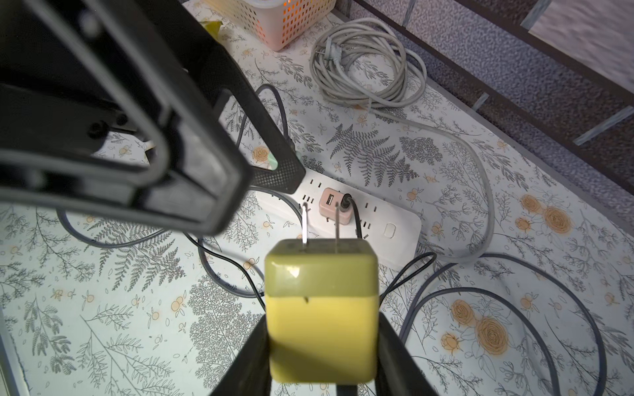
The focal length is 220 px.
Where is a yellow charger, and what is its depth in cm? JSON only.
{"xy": [322, 274], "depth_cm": 7.8}
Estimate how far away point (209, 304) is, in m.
0.285
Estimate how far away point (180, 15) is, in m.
0.091
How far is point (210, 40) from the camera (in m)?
0.112
